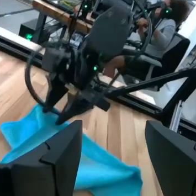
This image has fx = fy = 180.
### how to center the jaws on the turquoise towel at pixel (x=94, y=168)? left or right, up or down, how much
0.9 inches to the left, then 8.5 inches down

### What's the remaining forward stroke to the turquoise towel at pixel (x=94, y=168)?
approximately 8.3 inches

